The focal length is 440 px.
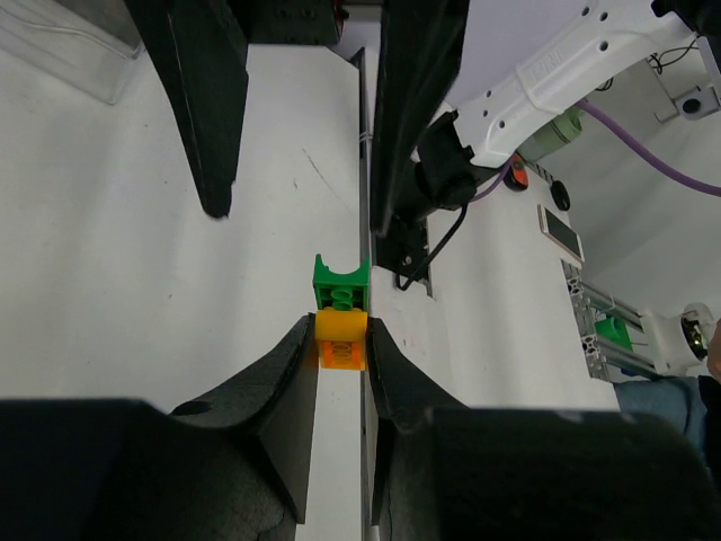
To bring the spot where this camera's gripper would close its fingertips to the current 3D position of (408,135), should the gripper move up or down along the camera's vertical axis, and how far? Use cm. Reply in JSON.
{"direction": "up", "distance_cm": 6.1}

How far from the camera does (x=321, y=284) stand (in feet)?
0.402

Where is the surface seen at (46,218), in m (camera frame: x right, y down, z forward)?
(-0.224, -0.040, 0.313)

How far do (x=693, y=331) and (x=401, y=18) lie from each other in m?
1.106

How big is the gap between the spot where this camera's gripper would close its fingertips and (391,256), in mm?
385

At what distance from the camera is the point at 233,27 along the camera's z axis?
0.161 metres

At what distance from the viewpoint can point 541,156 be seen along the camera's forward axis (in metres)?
0.953

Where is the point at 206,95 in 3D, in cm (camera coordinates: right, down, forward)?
(-5.0, -5.9, 14.4)

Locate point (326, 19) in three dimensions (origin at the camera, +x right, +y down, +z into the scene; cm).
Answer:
(-1.2, -9.5, 16.3)

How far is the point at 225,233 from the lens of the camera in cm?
40.6

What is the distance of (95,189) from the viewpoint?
0.343 m

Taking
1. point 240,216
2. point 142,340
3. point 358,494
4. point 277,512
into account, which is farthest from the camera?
point 240,216

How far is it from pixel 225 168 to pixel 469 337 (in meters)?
0.496

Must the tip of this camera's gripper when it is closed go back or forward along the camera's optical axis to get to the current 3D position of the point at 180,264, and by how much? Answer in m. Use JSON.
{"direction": "forward", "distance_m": 0.217}

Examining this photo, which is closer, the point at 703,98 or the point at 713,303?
the point at 703,98

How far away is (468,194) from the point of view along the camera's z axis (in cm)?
48.3

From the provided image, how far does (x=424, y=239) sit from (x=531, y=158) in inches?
19.95

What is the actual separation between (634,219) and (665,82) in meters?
0.589

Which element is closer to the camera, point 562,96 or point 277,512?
point 277,512

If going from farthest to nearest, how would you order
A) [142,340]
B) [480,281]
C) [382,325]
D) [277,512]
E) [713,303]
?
[713,303] → [480,281] → [142,340] → [382,325] → [277,512]

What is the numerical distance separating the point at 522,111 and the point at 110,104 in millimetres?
368

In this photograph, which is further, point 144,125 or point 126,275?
point 144,125

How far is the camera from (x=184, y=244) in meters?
0.375

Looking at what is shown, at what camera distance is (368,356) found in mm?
112

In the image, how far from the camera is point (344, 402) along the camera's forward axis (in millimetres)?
78

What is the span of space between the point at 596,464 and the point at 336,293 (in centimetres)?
9.7

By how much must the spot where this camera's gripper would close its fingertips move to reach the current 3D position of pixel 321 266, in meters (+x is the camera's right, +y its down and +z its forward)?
(-0.005, -0.020, -0.023)
